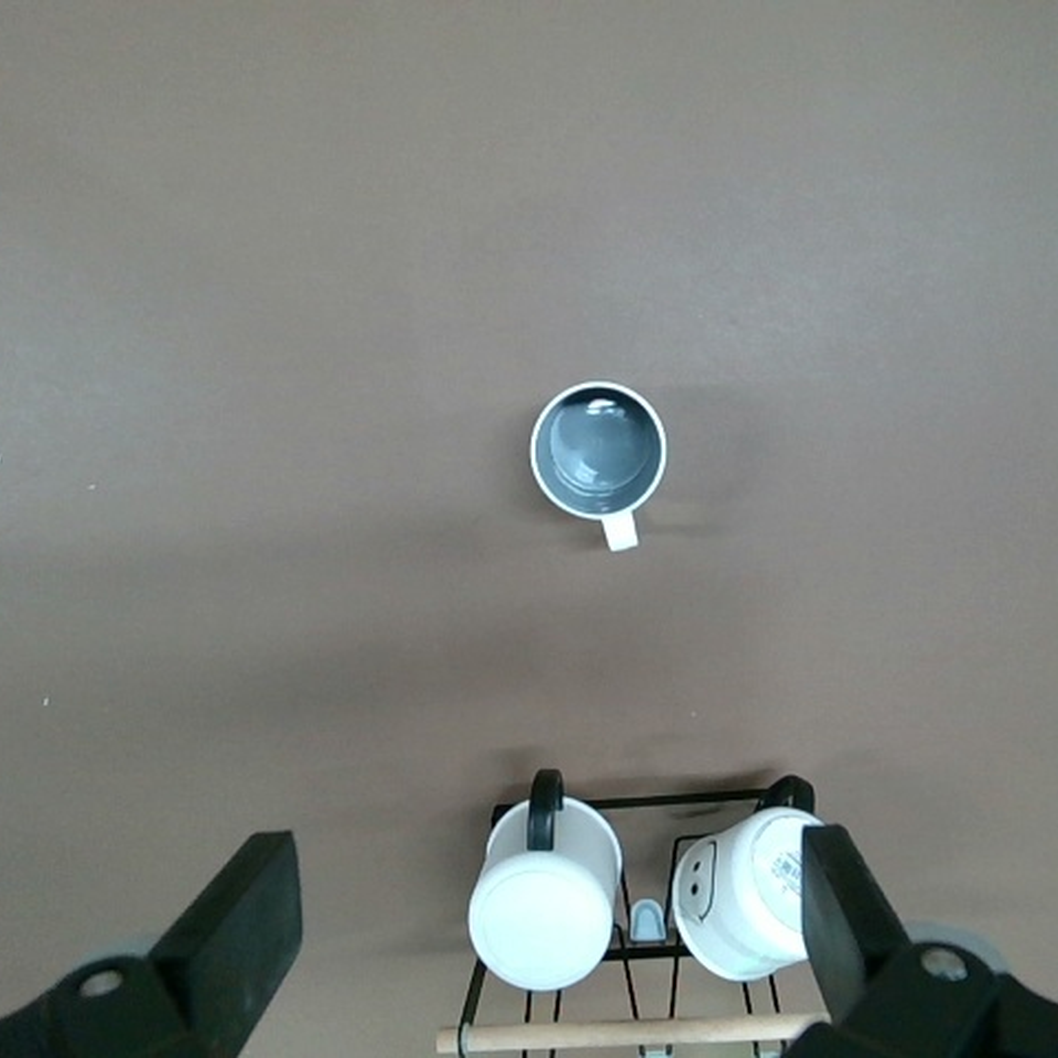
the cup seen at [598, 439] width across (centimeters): 8.9
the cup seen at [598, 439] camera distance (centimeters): 59.7
